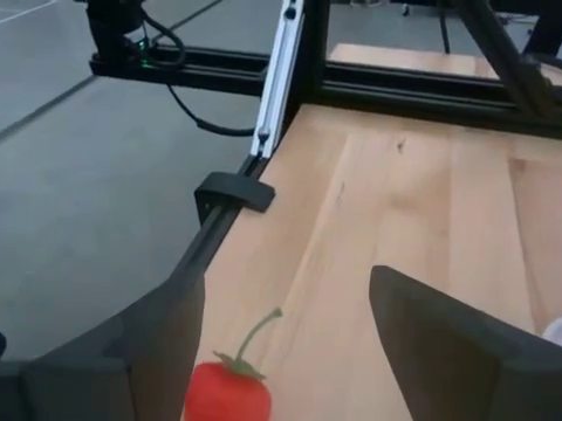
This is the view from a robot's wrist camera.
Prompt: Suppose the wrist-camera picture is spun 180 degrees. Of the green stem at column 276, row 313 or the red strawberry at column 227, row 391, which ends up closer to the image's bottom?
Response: The green stem.

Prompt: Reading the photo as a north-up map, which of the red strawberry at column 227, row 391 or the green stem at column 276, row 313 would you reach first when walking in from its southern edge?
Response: The red strawberry.

